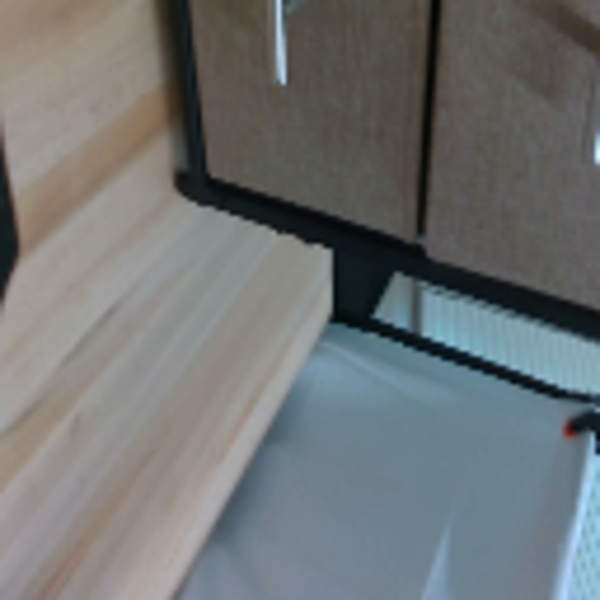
Please identify which of the spot at <67, 96> and the spot at <508, 564> is nearest the camera.
spot at <67, 96>
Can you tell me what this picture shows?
It shows a tilted, slightly blurry view of a light wooden surface beside a smooth gray area, with brown wood-grain panels in dark frames behind them.
What's the range from the camera to the spot at <49, 410> (inches)? Number only.
18.3
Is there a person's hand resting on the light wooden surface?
No, there is no hand on the wooden surface.
Estimate the distance from the camera to the handle at pixel <278, 35>. [inches] Number only.
15.1
Determine whether the spot at <583, 166> or the spot at <44, 316> is closer to the camera.
spot at <583, 166>
